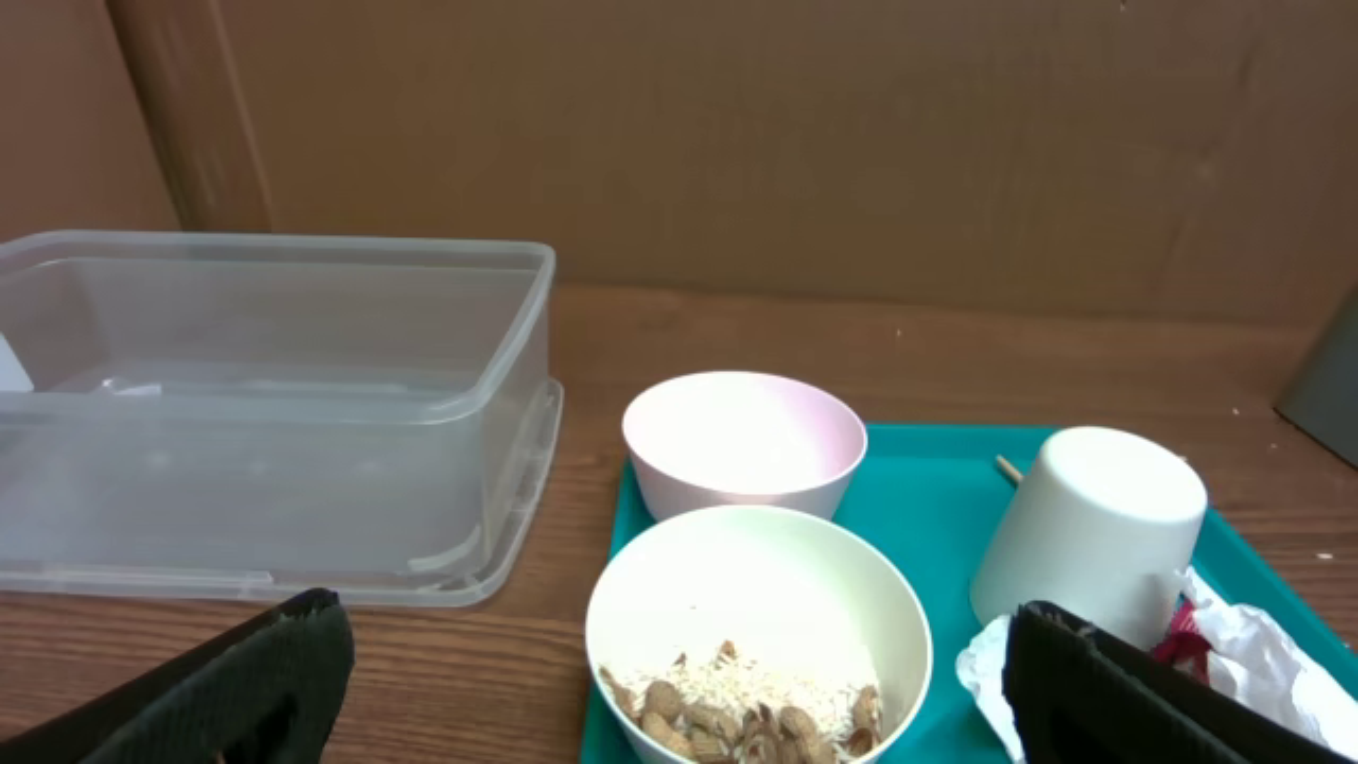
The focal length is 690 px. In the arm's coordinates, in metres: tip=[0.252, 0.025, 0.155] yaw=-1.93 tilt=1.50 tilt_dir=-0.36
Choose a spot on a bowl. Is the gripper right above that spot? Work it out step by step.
Bowl: at (756, 576)
Spot straight below the gripper: below the picture
Gap right in the picture ≈ 0.036 m
Gap up in the picture ≈ 0.145 m
Picture right, in the arm's axes = (cos(yaw), sin(yaw)) = (cos(-1.93), sin(-1.93)) = (-0.352, -0.936)
Picture up, in the arm's axes = (-sin(yaw), cos(yaw)) = (0.936, -0.352)
Move = gap right × picture right + gap up × picture up = 0.036 × (-0.352, -0.936) + 0.145 × (0.936, -0.352) = (0.123, -0.085) m
New position = tip + move = (0.252, 0.025) + (0.123, -0.085) = (0.375, -0.060) m
Distance to move = √(0.123² + (-0.085)²) = 0.150 m
Lined up (within 0.02 m)? 0.150 ≥ 0.02, so no
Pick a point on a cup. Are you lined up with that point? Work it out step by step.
Cup: at (1095, 537)
Spot straight below the gripper: below the picture
Gap right in the picture ≈ 0.158 m
Gap up in the picture ≈ 0.128 m
Picture right, in the arm's axes = (cos(yaw), sin(yaw)) = (cos(-1.93), sin(-1.93)) = (-0.352, -0.936)
Picture up, in the arm's axes = (-sin(yaw), cos(yaw)) = (0.936, -0.352)
Move = gap right × picture right + gap up × picture up = 0.158 × (-0.352, -0.936) + 0.128 × (0.936, -0.352) = (0.064, -0.193) m
New position = tip + move = (0.252, 0.025) + (0.064, -0.193) = (0.316, -0.168) m
Distance to move = √(0.064² + (-0.193)²) = 0.203 m
Lined up (within 0.02 m)? 0.203 ≥ 0.02, so no
